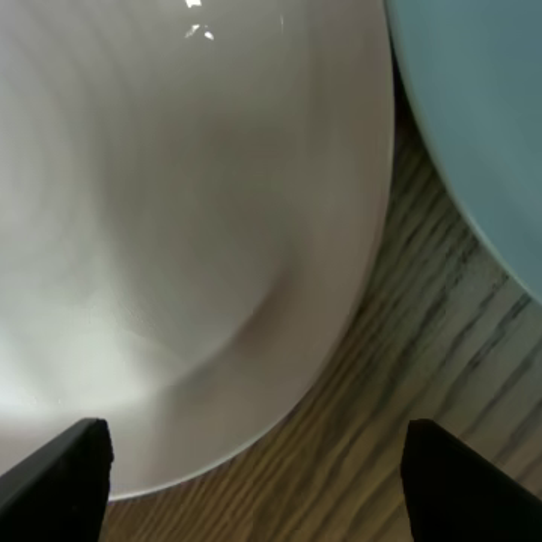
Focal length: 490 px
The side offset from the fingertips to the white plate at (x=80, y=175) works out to 3.8 cm left.
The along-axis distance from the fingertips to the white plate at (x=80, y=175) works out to 3.6 cm.
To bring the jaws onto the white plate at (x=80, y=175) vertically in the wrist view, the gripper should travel 4.5 cm up.
